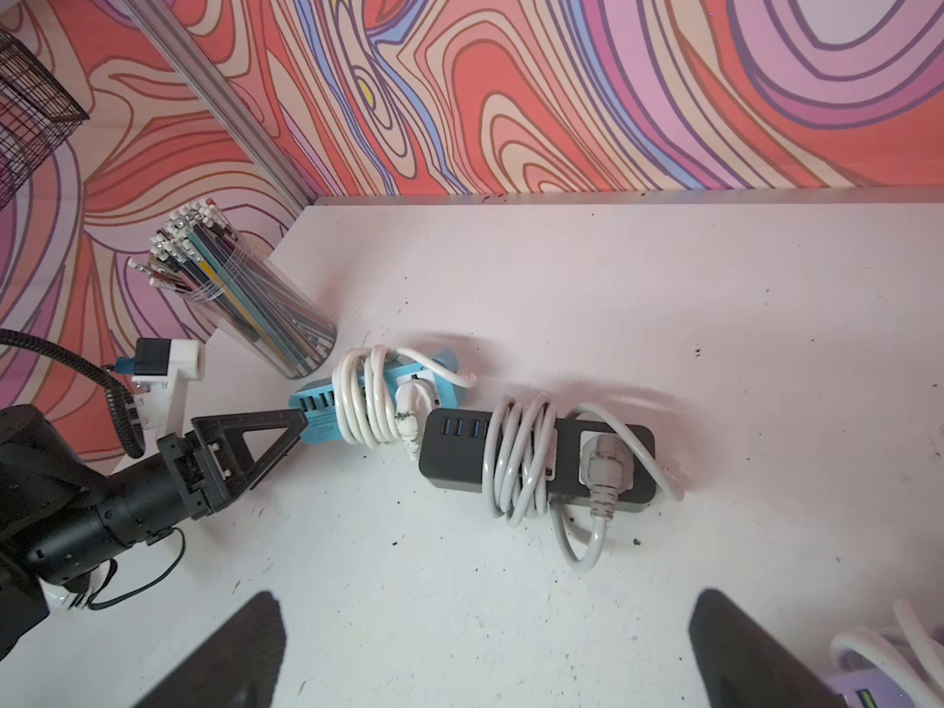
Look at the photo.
Compared with the fingertips, the power strip @ (455,435) sits off to the side by 2.4 centimeters left.
The camera is separated from the power strip @ (455,435) by 31.9 centimeters.
